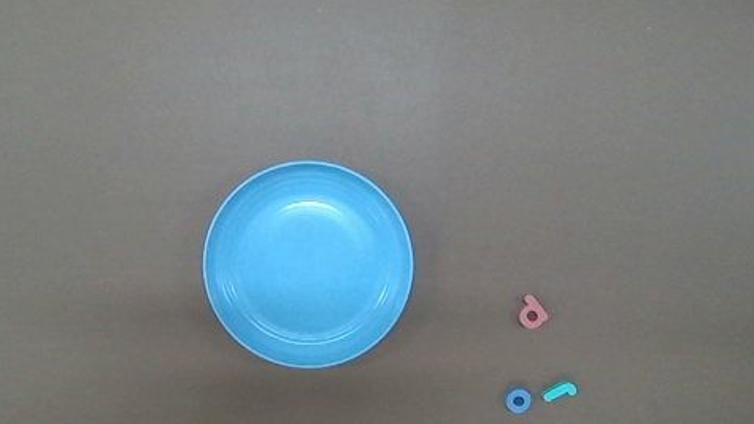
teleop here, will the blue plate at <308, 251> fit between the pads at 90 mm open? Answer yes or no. no
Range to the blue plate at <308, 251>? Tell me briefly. Measured from the camera, the blue plate at <308, 251> is 60.0 cm away.
